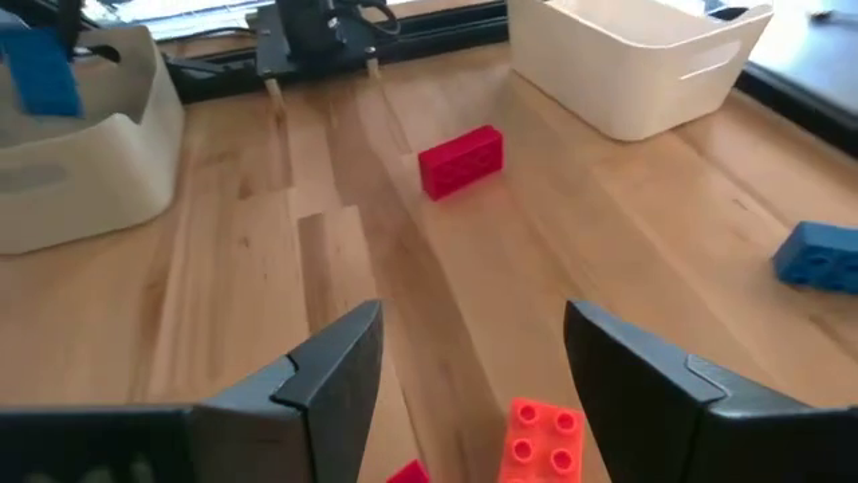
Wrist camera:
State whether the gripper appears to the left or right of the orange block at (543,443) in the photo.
left
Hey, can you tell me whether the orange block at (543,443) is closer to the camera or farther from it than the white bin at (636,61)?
closer
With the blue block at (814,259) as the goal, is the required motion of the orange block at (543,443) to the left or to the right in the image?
right
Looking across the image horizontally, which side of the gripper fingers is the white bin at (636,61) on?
right
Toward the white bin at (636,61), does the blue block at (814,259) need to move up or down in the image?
up
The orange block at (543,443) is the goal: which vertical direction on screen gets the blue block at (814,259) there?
down
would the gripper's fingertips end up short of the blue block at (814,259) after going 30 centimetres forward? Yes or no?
no
